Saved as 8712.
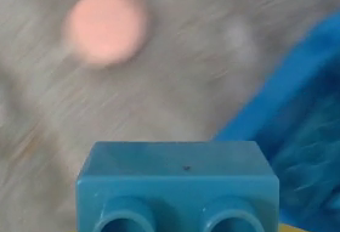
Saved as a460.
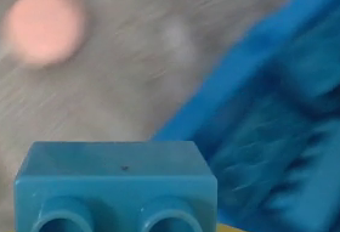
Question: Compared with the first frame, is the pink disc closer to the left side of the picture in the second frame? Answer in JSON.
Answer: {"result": "yes"}

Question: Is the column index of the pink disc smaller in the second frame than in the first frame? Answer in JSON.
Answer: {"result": "yes"}

